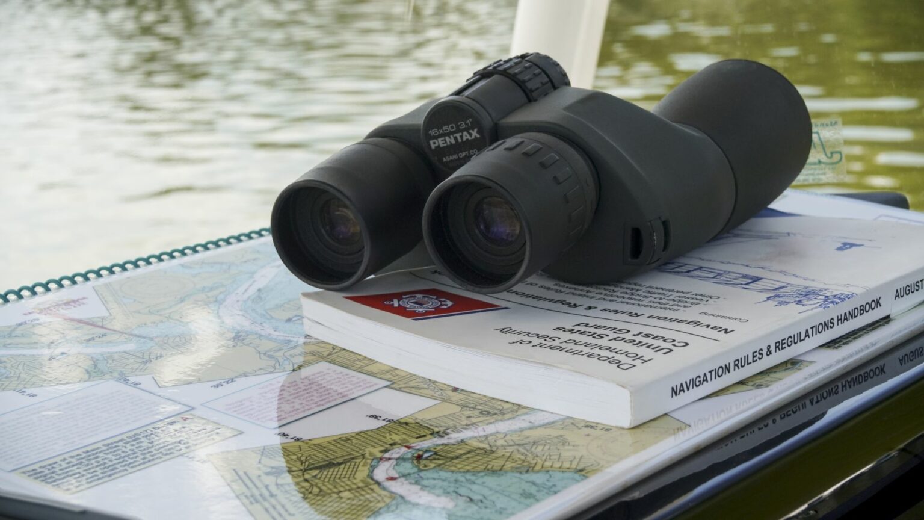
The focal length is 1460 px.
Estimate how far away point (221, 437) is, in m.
0.439
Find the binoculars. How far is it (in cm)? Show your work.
Location: (544, 180)
Edges: (271, 224), (810, 135)
Span in pixels = sqrt((810 - 271)^2 + (224 - 135)^2) = 546 px
Actual span: about 19.0 cm
Distance = focal length * actual span / span in pixels = 1460 * 19.0 / 546 = 50.8 cm
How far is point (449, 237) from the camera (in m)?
0.497
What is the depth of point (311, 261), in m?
0.527
